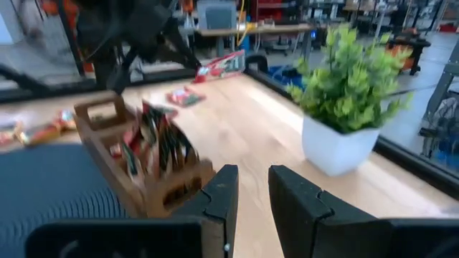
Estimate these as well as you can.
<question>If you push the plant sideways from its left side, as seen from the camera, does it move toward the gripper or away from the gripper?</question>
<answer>Away from the gripper.</answer>
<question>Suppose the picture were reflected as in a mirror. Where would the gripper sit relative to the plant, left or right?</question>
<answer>Right.</answer>
